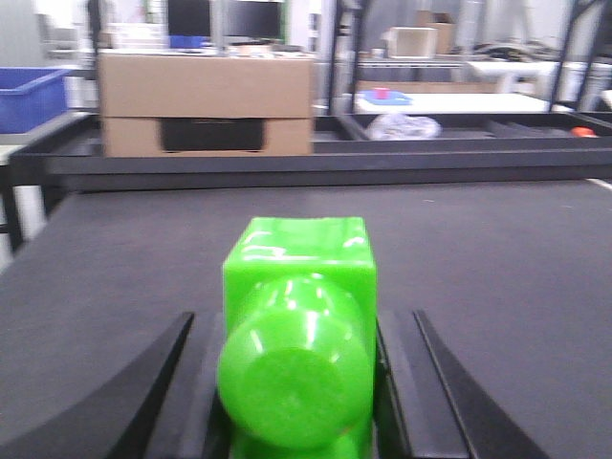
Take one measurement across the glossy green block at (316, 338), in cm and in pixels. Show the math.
Real size ≈ 3.1 cm
Edge pixels: (225, 338), (376, 338)
Apparent size = 376 − 225 = 151 px
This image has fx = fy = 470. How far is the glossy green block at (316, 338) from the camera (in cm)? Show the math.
Depth = focal length × real size ÷ apparent size = 470 × 3.1 ÷ 151 = 9.6 cm
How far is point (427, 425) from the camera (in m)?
0.077
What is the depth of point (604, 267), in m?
0.774
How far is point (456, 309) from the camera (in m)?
0.657
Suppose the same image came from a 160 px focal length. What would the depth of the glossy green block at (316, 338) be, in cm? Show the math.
Depth = focal length × real size ÷ apparent size = 160 × 3.1 ÷ 151 = 3.3 cm
